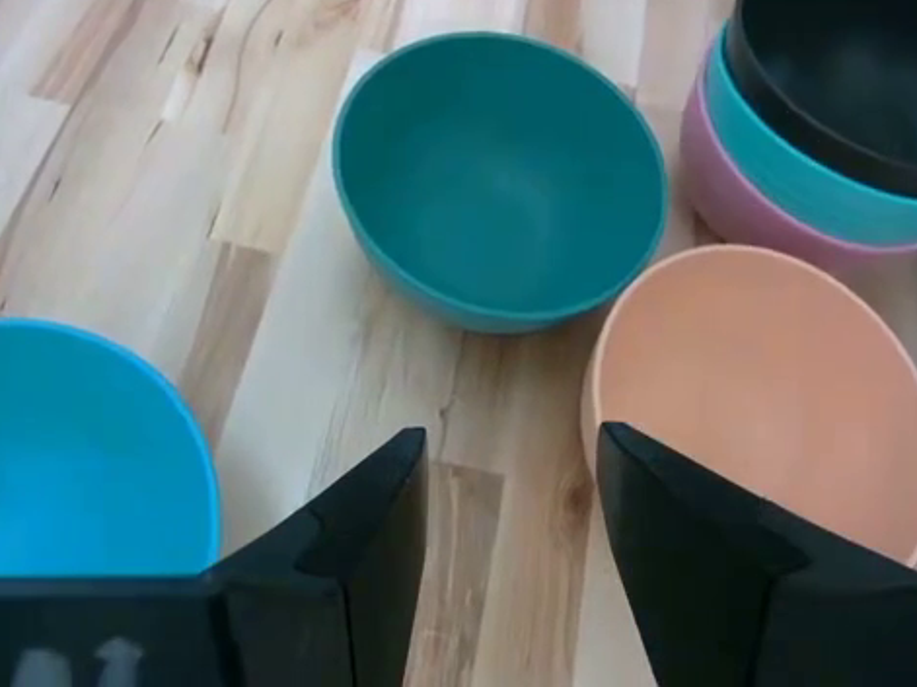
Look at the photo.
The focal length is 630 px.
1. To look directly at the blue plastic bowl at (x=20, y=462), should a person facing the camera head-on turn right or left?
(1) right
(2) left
(1)
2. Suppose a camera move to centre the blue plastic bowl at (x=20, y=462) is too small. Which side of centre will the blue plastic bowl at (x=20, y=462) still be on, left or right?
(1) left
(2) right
(1)
